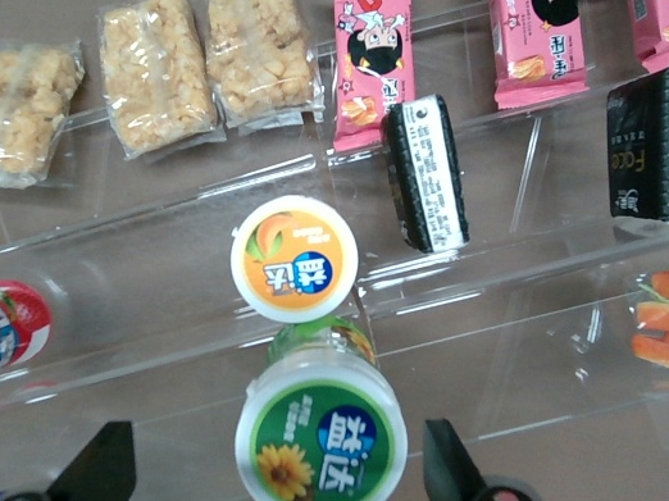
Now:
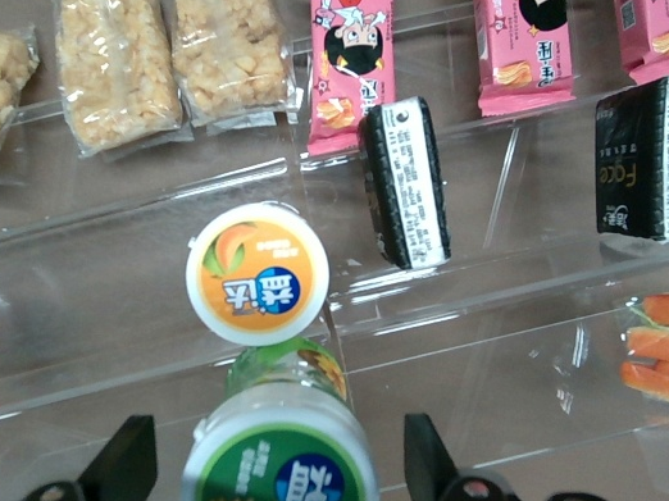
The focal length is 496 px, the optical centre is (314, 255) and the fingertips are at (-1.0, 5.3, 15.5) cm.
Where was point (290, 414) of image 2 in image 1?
[329, 372]
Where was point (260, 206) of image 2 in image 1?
[295, 198]
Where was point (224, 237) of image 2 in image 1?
[264, 226]
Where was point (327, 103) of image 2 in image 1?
[351, 102]
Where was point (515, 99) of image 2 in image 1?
[530, 92]
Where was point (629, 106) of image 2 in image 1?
[637, 96]
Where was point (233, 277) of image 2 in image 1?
[273, 261]
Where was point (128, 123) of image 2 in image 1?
[168, 127]
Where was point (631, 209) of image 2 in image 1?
[641, 192]
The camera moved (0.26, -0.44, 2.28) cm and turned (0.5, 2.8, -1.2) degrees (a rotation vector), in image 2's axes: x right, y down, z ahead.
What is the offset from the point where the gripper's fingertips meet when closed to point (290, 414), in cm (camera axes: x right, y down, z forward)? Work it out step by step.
In image 1: (329, 372)
Lens distortion: small
Corrected for the turn = (329, 372) rotated by (-0.5, -2.8, 1.2) degrees = (302, 377)
Disparity in y = 377 - 414 = -37 px
Pixels from centre = 377 - 255 = 122 px
Depth = (focal length * move down - pixels from centre * move ahead) / disparity = (496 * (-0.44) - 122 * 2.28) / (-37) = (-218.24 - 278.16) / (-37) = -496.4 / (-37) = 13.4 cm
Right of the camera = (x - centre x) * depth / focal length = (290 - 314) * 13.4 / 496 = -0.6 cm
Down from the camera = (y - centre y) * depth / focal length = (414 - 255) * 13.4 / 496 = 4.3 cm
From the fingertips = (right, down, depth) - fingertips = (-0.6, 4.3, 13.4) - (-1.0, 5.3, 15.5) = (0.4, -1.0, -2.1) cm
Would the fingertips close on that exact spot? maybe
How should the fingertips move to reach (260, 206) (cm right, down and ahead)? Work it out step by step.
In image 1: (295, 198)
Lens distortion: small
Corrected for the turn = (295, 198) rotated by (-0.5, -2.8, 1.2) degrees = (272, 202)
Disparity in x = 272 - 260 = 12 px
Pixels from centre = 272 - 314 = -42 px
Depth = (focal length * move right - pixels from centre * move ahead) / disparity = (496 * 0.26 - (-42) * 2.28) / 12 = (128.96 - (-95.76)) / 12 = 224.72 / 12 = 18.7 cm
Right of the camera = (x - centre x) * depth / focal length = (260 - 314) * 18.7 / 496 = -2.0 cm
Down from the camera = (y - centre y) * depth / focal length = (206 - 255) * 18.7 / 496 = -1.8 cm
From the fingertips = (right, down, depth) - fingertips = (-2.0, -1.8, 18.7) - (-1.0, 5.3, 15.5) = (-1.0, -7.1, 3.2) cm
Would the fingertips close on that exact spot? no
